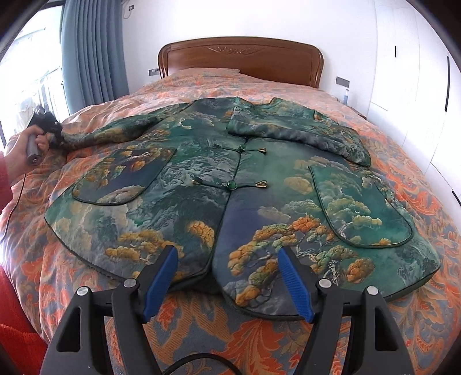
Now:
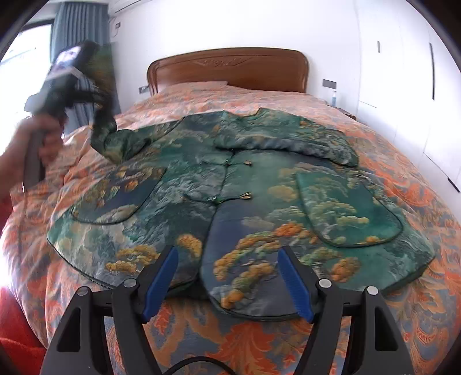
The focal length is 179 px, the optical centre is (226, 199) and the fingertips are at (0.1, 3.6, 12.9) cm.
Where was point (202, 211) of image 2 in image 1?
[215, 197]
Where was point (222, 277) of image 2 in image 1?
[237, 271]
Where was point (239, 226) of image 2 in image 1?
[254, 216]
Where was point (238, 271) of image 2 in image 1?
[255, 265]
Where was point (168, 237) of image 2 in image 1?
[177, 223]
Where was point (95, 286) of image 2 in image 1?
[93, 274]
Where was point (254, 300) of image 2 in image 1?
[269, 297]
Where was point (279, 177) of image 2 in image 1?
[295, 169]
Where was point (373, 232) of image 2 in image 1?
[386, 234]
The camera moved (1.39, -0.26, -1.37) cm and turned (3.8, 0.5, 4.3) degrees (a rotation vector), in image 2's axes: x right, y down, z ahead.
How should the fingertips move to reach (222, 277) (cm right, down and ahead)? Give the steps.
In image 1: (237, 271)
Lens distortion: small
With the camera's turn undone = (237, 271) rotated by (-3.8, -0.5, -4.3) degrees = (242, 284)
Parallax in x = 242 - 222 = 20 px
Pixels from centre = 242 - 226 = 16 px
Depth = (focal length * move right - pixels from centre * move ahead) / parallax = (179 * 1.39 - 16 * (-1.37)) / 20 = (248.81 - (-21.92)) / 20 = 270.73 / 20 = 13.5 cm
Right of the camera ≈ -0.3 cm
Down from the camera ≈ 6.3 cm
Offset = (right, down, depth) - fingertips = (-0.3, 6.3, 13.5) - (0.1, 3.6, 12.9) = (-0.4, 2.7, 0.6) cm
Between the fingers? no
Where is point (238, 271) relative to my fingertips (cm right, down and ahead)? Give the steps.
In image 1: (255, 265)
Lens distortion: small
With the camera's turn undone = (255, 265) rotated by (-3.8, -0.5, -4.3) degrees = (260, 276)
Parallax in x = 260 - 238 = 22 px
Pixels from centre = 260 - 226 = 34 px
Depth = (focal length * move right - pixels from centre * move ahead) / parallax = (179 * 1.39 - 34 * (-1.37)) / 22 = (248.81 - (-46.58)) / 22 = 295.39 / 22 = 13.4 cm
Right of the camera ≈ 1.0 cm
Down from the camera ≈ 5.7 cm
Offset = (right, down, depth) - fingertips = (1.0, 5.7, 13.4) - (0.1, 3.6, 12.9) = (0.9, 2.1, 0.5) cm
Between the fingers? no
